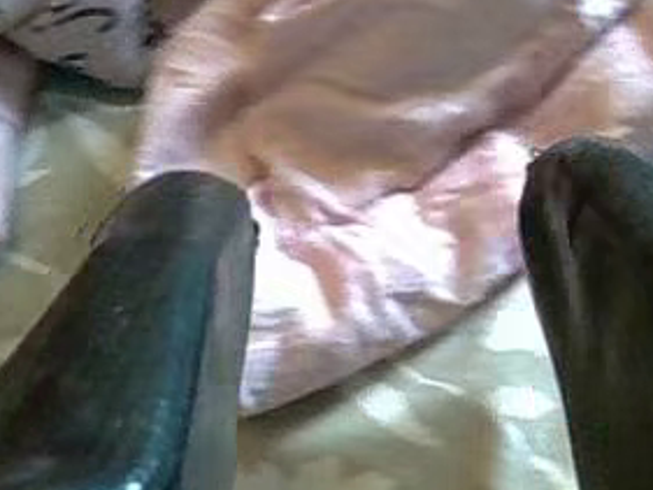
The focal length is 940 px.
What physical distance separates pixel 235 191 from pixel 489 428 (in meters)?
0.168

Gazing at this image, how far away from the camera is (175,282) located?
2.73 inches

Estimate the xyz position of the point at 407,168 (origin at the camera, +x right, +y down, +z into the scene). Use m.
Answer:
(0.023, -0.022, 0.273)

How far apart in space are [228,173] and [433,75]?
6.6cm

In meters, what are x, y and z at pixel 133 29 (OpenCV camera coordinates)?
(-0.065, -0.072, 0.320)

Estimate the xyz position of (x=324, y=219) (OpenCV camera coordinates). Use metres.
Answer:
(-0.001, -0.007, 0.264)

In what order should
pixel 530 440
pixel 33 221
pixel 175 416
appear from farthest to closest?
pixel 33 221, pixel 530 440, pixel 175 416

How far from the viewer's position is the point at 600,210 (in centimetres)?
8.0

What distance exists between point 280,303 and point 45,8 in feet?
0.433

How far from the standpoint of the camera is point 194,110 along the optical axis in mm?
278

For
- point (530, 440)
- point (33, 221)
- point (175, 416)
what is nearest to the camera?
point (175, 416)

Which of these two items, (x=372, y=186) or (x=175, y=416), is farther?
(x=372, y=186)

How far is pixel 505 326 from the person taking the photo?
0.259m

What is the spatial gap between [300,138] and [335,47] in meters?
0.028

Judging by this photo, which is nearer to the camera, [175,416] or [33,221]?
[175,416]

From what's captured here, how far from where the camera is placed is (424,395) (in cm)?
25.1

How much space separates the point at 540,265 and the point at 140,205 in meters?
0.040

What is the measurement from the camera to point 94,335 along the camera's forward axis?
0.210 ft

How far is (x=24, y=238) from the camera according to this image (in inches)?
11.93

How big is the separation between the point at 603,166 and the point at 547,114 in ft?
0.648

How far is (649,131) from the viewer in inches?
10.72

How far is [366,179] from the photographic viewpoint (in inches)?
10.70

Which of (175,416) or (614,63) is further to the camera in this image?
(614,63)
